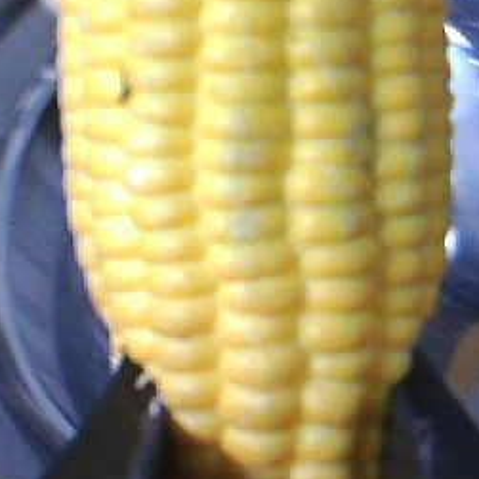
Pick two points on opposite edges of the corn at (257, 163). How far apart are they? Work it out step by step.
True span: about 4.2 cm
Endpoints: (65, 174), (450, 153)
Apparent span = sqrt((450 - 65)^2 + (174 - 153)^2) = 386 px
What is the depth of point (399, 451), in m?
0.086
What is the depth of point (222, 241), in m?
0.091
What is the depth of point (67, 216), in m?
0.330
